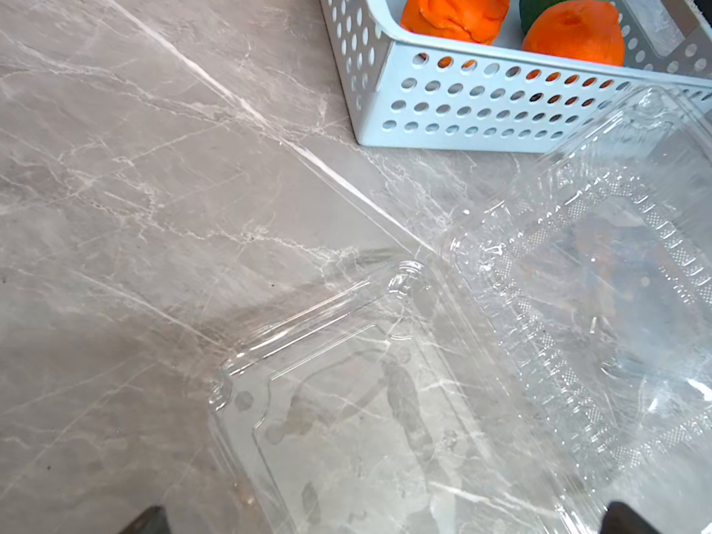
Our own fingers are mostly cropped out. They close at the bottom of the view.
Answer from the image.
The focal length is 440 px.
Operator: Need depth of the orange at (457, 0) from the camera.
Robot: About 29.9 cm
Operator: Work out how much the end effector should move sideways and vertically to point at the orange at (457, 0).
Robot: Right 4.5 cm / up 11.2 cm
